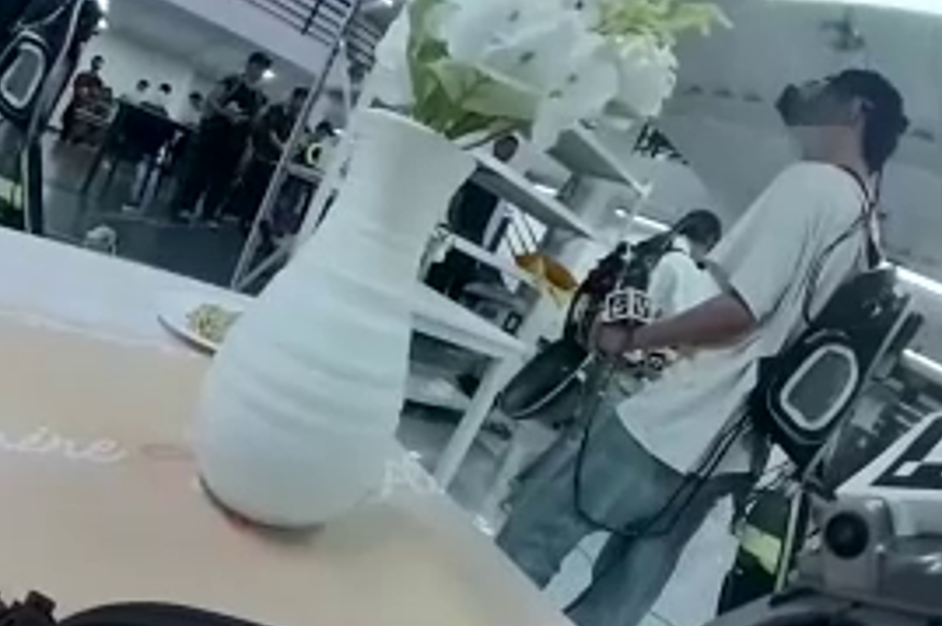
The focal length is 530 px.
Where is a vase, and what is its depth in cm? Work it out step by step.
Pixel: (292, 435)
Opposite edges: (270, 522), (381, 110)
Size in pixels = √((381 - 270)² + (522 - 110)²) = 427 px
Physical size ≈ 19.9 cm
Depth = focal length · physical size / size in pixels = 530 · 19.9 / 427 = 24.7 cm
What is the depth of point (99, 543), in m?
0.192
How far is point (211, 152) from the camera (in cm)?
363.3
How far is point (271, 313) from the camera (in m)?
0.238
